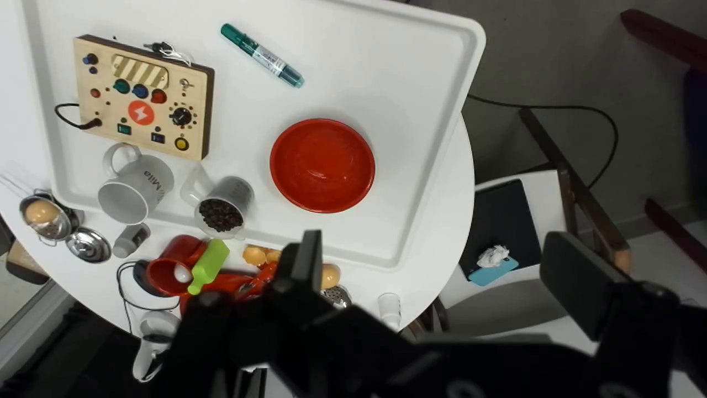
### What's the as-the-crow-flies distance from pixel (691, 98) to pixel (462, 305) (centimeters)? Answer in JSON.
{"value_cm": 104.5}

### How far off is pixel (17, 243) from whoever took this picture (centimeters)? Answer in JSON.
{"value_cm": 83.0}

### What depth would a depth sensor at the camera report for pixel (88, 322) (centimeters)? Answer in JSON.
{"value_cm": 104.9}

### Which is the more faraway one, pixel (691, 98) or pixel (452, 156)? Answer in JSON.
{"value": "pixel (691, 98)"}

